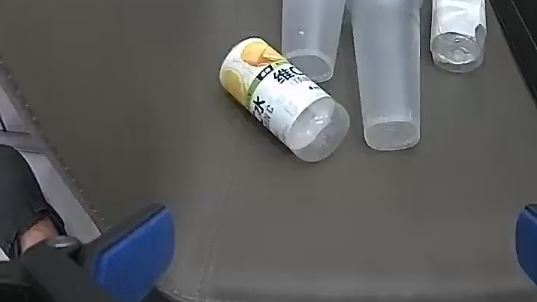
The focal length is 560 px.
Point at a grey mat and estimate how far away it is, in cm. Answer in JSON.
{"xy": [391, 223], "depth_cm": 47.4}
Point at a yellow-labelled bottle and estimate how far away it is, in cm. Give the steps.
Location: (286, 99)
Edges: (228, 51), (337, 146)
Span in pixels = sqrt((337 - 228)^2 + (146 - 51)^2) = 145 px
Real span: about 13.4 cm
Depth = focal length * real span / span in pixels = 560 * 13.4 / 145 = 51.8 cm
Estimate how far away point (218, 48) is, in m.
0.575
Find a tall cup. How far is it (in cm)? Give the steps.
Location: (387, 61)
Edges: (356, 62), (420, 62)
Span in pixels = 420 - 356 = 64 px
Real span: about 6.3 cm
Depth = focal length * real span / span in pixels = 560 * 6.3 / 64 = 55.1 cm
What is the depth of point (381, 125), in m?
0.503
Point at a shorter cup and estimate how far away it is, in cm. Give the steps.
Location: (314, 9)
Edges: (282, 11), (344, 11)
Span in pixels = 344 - 282 = 62 px
Real span: about 6.4 cm
Depth = focal length * real span / span in pixels = 560 * 6.4 / 62 = 57.8 cm
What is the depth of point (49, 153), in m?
0.275
